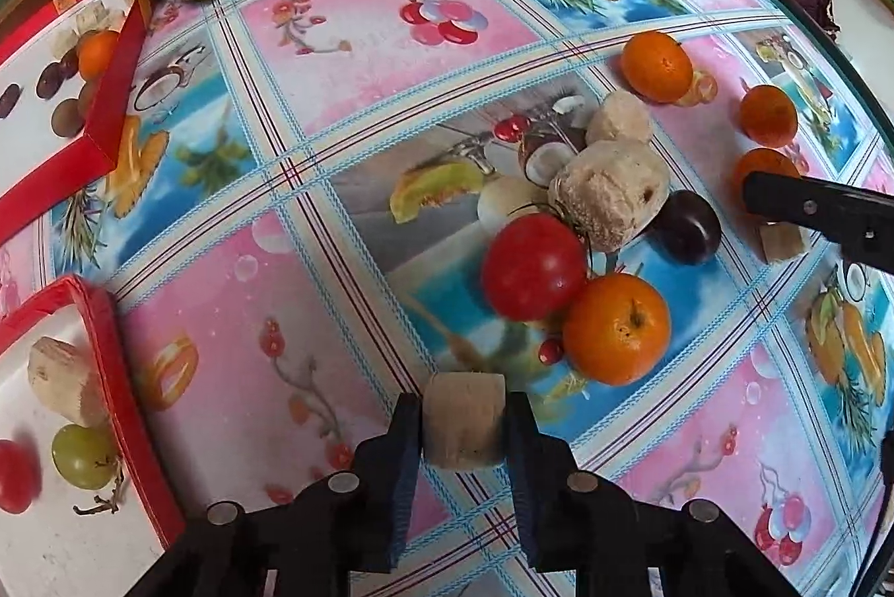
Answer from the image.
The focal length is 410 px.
Question: For grasp planning: is the width of the shiny red tomato at 534,267 more than 0.07 m? Answer yes or no.
Answer: no

Question: To move the rough beige cut chunk at 611,189 onto the spot where the shiny red tomato at 534,267 is, which way and how far in camera left/right, up/down and forward/back? (Unit: meters) Positive means left and up and forward.
Answer: +0.025, -0.025, +0.000

